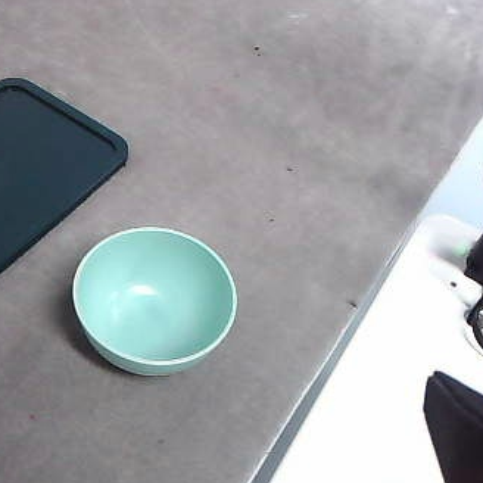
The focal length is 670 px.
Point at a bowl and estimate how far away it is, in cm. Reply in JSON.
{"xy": [155, 290], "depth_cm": 54.1}
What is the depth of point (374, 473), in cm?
48.6
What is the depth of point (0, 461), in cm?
45.0
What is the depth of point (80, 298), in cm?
49.8
